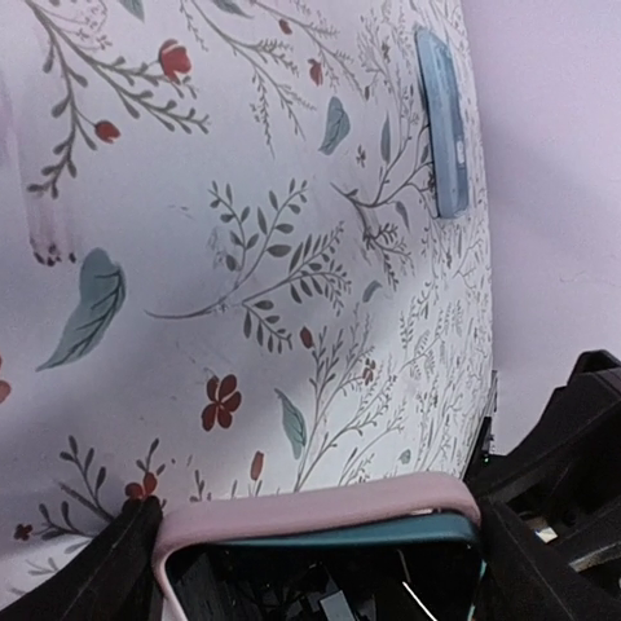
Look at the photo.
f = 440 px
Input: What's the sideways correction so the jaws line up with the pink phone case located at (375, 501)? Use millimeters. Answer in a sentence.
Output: The left-right offset of the pink phone case located at (375, 501) with respect to the end effector is 12 mm right.
